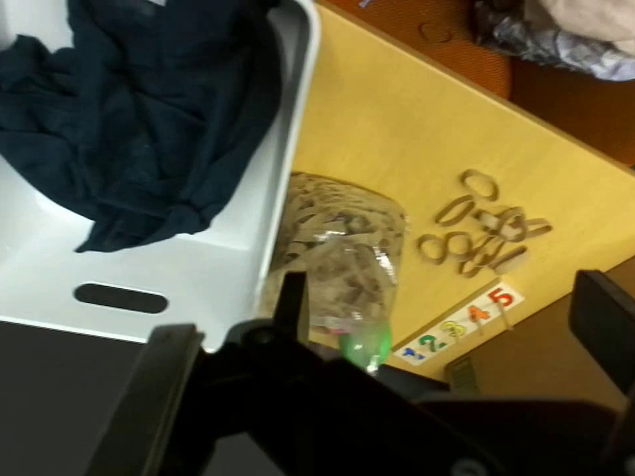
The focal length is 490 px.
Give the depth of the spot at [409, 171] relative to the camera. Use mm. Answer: about 566 mm
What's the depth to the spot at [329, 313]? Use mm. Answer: about 446 mm
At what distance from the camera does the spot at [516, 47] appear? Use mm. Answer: about 599 mm
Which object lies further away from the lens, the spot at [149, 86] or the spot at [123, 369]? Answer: the spot at [123, 369]
